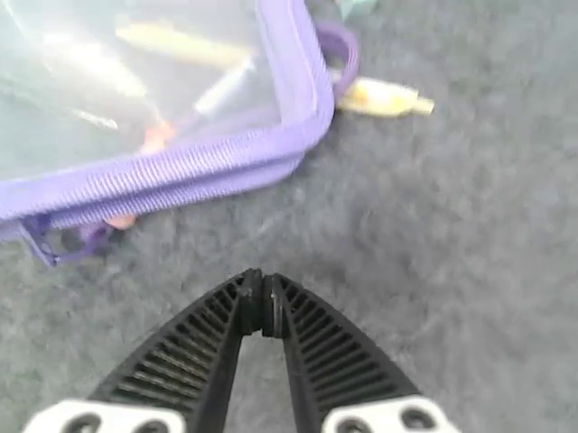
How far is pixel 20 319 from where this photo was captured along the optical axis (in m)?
0.15

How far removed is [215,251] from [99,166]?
0.06 metres

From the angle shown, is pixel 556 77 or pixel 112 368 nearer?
pixel 112 368

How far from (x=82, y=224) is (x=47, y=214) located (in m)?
0.02

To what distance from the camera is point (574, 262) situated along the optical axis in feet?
0.68

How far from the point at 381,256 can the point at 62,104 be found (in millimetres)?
152

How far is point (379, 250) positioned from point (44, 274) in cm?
13.8

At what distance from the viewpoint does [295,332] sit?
0.10 m

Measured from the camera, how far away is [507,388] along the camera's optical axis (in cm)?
18.6

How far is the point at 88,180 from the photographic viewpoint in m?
0.12

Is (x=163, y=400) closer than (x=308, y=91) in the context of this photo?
Yes

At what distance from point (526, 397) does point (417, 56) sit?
172mm

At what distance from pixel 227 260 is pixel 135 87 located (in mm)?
85

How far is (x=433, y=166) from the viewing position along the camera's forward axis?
20.1cm

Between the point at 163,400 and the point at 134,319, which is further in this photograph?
the point at 134,319

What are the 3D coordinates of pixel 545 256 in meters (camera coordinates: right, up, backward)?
(0.130, -0.022, -0.204)

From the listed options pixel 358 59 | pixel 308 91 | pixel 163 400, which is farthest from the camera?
pixel 358 59

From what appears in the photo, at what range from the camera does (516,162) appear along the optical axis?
0.21 m

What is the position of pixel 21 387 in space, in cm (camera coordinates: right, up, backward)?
(-9.5, -6.3, -14.8)

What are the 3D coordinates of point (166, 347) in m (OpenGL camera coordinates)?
(-0.028, -0.032, -0.096)

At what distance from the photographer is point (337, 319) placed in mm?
107

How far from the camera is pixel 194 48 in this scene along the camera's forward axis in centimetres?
18.7

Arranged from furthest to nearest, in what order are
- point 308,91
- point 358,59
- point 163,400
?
1. point 358,59
2. point 308,91
3. point 163,400
